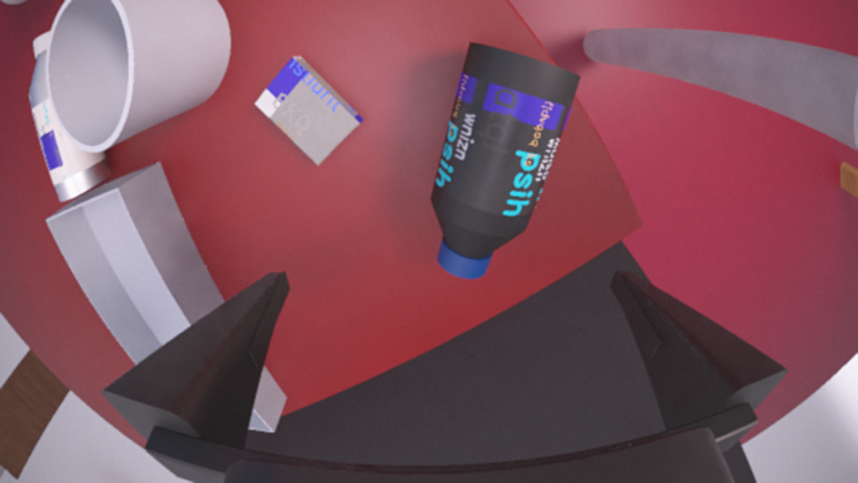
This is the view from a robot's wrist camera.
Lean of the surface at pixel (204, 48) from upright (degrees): 1
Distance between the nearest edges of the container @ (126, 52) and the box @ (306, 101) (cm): 3.3
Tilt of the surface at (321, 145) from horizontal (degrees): 0
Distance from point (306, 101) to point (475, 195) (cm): 10.4
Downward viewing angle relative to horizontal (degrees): 58
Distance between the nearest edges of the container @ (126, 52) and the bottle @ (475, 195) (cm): 13.6
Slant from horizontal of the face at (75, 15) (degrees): 90
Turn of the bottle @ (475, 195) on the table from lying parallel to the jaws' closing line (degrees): 78
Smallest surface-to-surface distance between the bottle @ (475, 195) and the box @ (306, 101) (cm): 4.7
